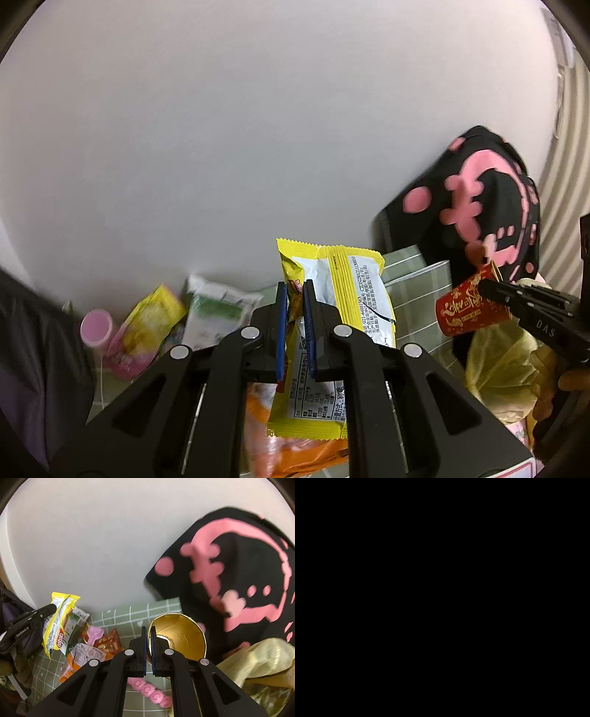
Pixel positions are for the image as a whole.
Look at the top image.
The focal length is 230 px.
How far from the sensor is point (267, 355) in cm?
7.1

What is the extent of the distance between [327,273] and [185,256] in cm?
16.3

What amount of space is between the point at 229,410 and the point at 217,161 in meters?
0.18

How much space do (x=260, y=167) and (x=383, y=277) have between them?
0.711 feet

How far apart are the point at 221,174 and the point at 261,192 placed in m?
0.04

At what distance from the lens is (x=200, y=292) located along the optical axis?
0.729 ft

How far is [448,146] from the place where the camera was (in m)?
0.27

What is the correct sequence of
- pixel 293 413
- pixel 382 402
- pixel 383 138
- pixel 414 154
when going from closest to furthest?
pixel 382 402
pixel 293 413
pixel 383 138
pixel 414 154

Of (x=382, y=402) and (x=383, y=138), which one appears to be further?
(x=383, y=138)

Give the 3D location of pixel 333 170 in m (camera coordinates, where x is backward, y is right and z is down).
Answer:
(-0.228, 0.044, -0.069)

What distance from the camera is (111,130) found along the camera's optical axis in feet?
0.40

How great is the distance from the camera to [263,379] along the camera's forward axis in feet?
0.22

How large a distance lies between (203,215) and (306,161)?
112 mm

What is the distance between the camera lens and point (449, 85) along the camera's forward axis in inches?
7.98

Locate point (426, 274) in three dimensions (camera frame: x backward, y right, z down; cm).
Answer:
(-26.2, 18.1, 5.2)

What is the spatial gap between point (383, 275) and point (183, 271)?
0.26 metres

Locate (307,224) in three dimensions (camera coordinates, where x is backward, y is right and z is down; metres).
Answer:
(-0.260, 0.019, -0.014)

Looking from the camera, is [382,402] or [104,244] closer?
[382,402]

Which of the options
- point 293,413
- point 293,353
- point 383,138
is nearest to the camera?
point 293,413

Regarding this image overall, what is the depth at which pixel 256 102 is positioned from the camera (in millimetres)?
160

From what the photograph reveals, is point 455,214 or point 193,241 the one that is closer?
point 193,241

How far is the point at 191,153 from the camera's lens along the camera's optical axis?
0.544ft

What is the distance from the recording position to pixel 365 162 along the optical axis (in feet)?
0.78
